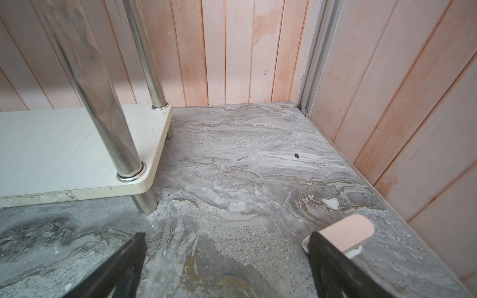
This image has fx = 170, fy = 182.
How much lateral travel brings the tool tip in line with the chrome leg @ 144,200? I need it in inches. 4.3 in to the left or so.
If the hand keeps moving straight where it points, how far until the fingertips are level with the chrome leg @ 144,200? I need it in inches. It's 3.9 in.
